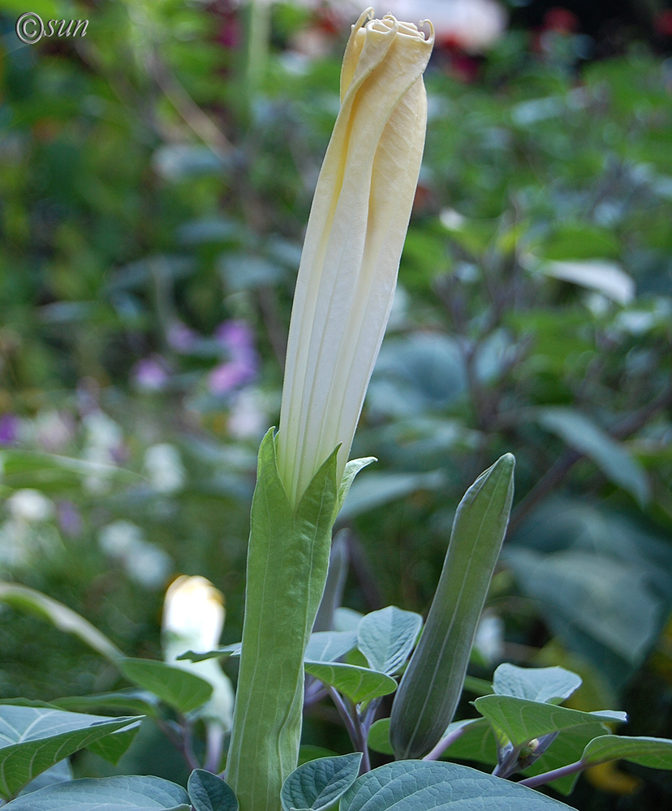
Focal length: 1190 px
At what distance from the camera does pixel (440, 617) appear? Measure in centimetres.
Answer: 24.3
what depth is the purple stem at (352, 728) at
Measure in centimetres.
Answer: 25.8
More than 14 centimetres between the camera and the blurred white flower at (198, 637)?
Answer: yes
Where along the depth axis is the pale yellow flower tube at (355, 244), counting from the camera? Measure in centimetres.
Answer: 23.2
